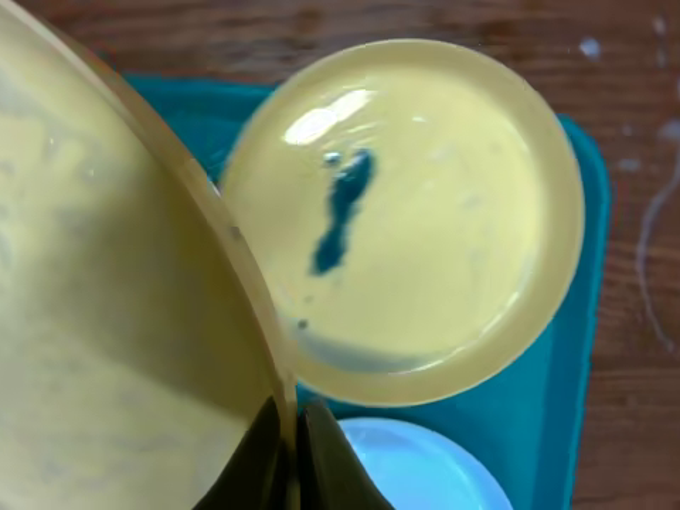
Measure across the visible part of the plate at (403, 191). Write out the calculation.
True size ≈ 18.4 cm
Edge pixels: (345, 50), (483, 378)
Apparent size = √((483 − 345)² + (378 − 50)²) = 356 px
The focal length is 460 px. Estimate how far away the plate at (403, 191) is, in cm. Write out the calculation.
Depth = focal length × true size / apparent size = 460 × 18.4 / 356 = 23.8 cm
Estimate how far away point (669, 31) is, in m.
0.26
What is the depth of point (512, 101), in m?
0.23
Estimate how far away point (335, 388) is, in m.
0.25
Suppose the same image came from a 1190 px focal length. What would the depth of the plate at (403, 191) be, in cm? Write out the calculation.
Depth = focal length × true size / apparent size = 1190 × 18.4 / 356 = 61.5 cm
